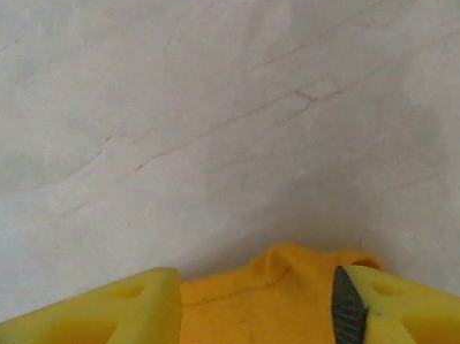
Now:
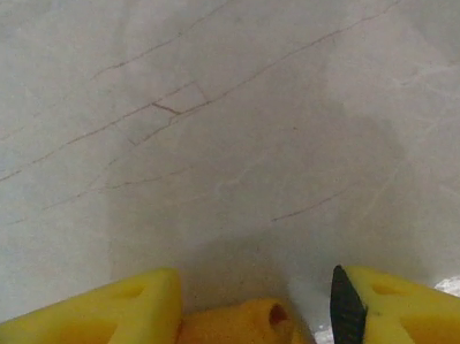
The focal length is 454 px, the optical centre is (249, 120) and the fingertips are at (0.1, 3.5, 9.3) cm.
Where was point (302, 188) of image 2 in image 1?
[406, 168]
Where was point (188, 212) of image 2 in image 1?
[317, 179]
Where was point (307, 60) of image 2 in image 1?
[420, 59]
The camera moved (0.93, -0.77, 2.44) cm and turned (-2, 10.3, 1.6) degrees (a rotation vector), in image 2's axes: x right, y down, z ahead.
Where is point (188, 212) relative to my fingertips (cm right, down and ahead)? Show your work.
Same point in image 1: (317, 179)
Lens distortion: small
Without the rotation = (317, 179) rotated by (2, -10.3, -1.6) degrees = (236, 162)
Parallax in y = 162 - 212 = -50 px
Pixels from centre = 162 - 120 = 42 px
Depth = (focal length · move down - pixels from centre · move ahead) / parallax = (454 · (-0.77) - 42 · 2.44) / (-50) = (-349.58 - 102.48) / (-50) = -452.06 / (-50) = 9.0 cm
Right of the camera = (x - centre x) · depth / focal length = (188 - 249) · 9.0 / 454 = -1.2 cm
Down from the camera = (y - centre y) · depth / focal length = (212 - 120) · 9.0 / 454 = 1.8 cm
From the fingertips = (right, down, depth) - fingertips = (-1.2, 1.8, 9.0) - (0.1, 3.5, 9.3) = (-1.3, -1.7, -0.3) cm
Between the fingers? maybe
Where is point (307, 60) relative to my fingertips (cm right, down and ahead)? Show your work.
Same point in image 1: (420, 59)
Lens distortion: small, but the point shifts too little to triangulate reliably
Estimated depth ≈ 8.4 cm
Right of the camera = (x - centre x) · depth / focal length = (307 - 249) · 8.4 / 454 = 1.1 cm
Down from the camera = (y - centre y) · depth / focal length = (60 - 120) · 8.4 / 454 = -1.1 cm
From the fingertips = (right, down, depth) - fingertips = (1.1, -1.1, 8.4) - (0.1, 3.5, 9.3) = (1.0, -4.6, -0.9) cm
Between the fingers? no
